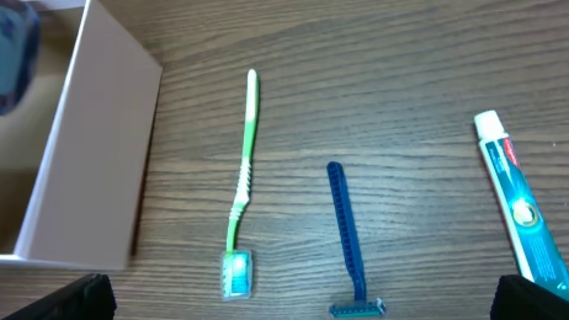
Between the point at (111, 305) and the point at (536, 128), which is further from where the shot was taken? the point at (536, 128)
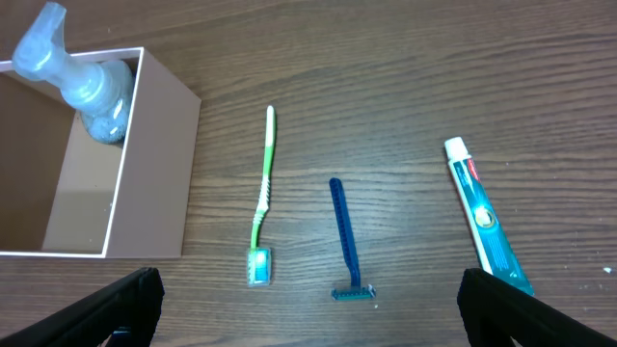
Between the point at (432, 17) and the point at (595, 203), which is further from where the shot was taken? the point at (432, 17)
